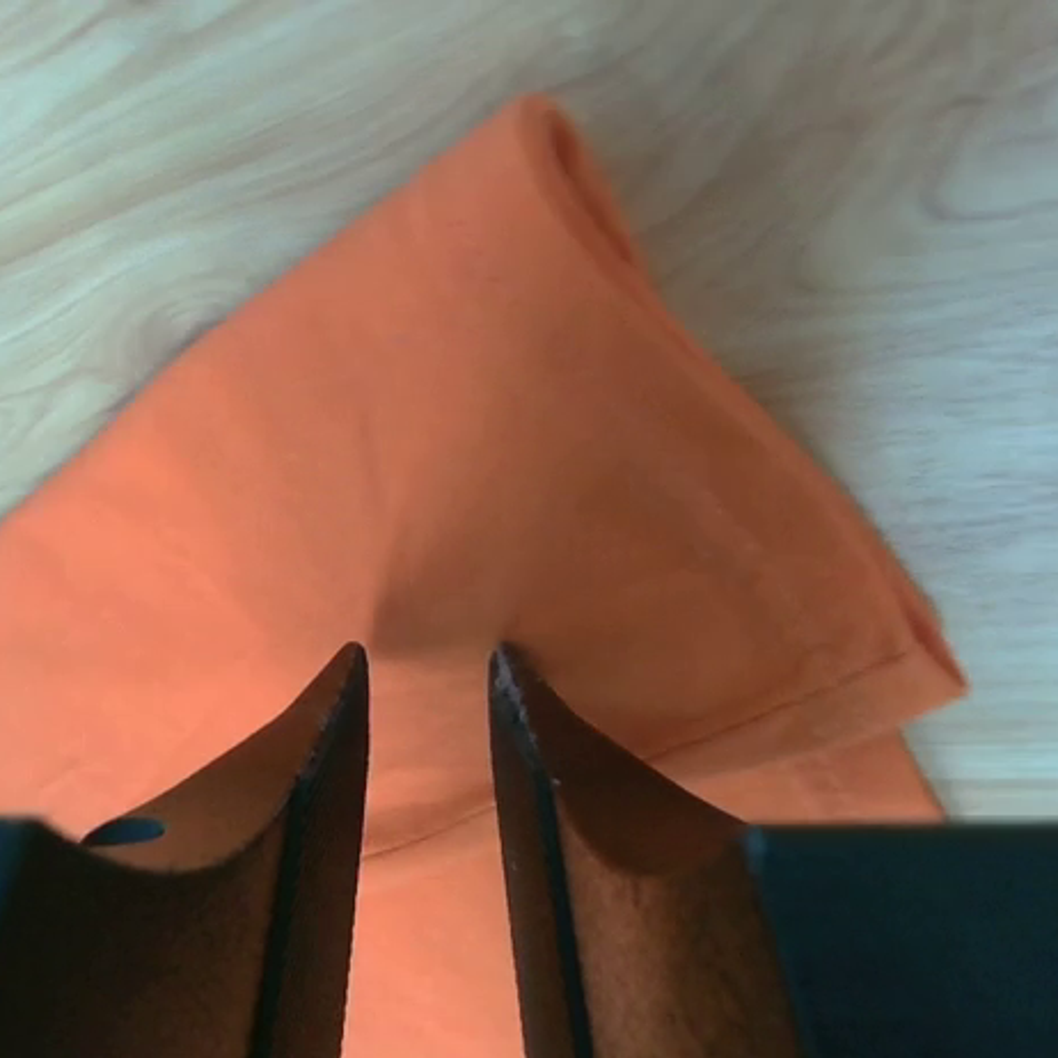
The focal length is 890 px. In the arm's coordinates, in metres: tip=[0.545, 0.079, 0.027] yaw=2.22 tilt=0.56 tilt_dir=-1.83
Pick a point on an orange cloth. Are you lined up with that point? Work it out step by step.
Orange cloth: pixel (454, 440)
Going straight down, the gripper lands at: (443, 648)
Error right in the image ≈ 0.003 m
Error up in the image ≈ 0.038 m
Image right, in the arm's axes = (cos(yaw), sin(yaw)) = (cos(2.22), sin(2.22)) = (-0.605, 0.797)
Image up, in the arm's axes = (-sin(yaw), cos(yaw)) = (-0.797, -0.605)
Move = error right · image right + error up · image up = 0.003 · (-0.605, 0.797) + 0.038 · (-0.797, -0.605) = (-0.032, -0.021) m
New position = tip + move = (0.545, 0.079) + (-0.032, -0.021) = (0.513, 0.058) m
Distance to move = √((-0.032)² + (-0.021)²) = 0.038 m
Lined up (within 0.02 m)? 0.038 ≥ 0.02, so no
